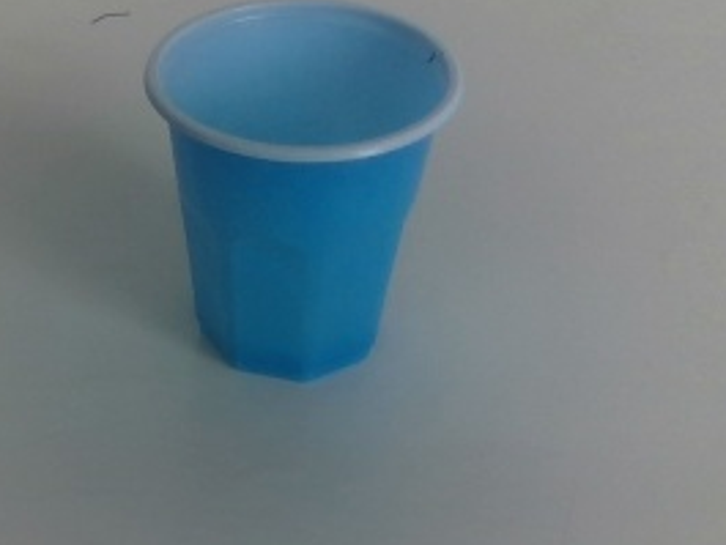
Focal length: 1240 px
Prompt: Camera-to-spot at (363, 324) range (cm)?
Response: 32.0 cm.

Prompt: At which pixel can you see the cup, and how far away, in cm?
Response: (302, 179), 27.1 cm

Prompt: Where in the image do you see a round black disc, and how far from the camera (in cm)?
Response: I don't see the round black disc anywhere in the frame.

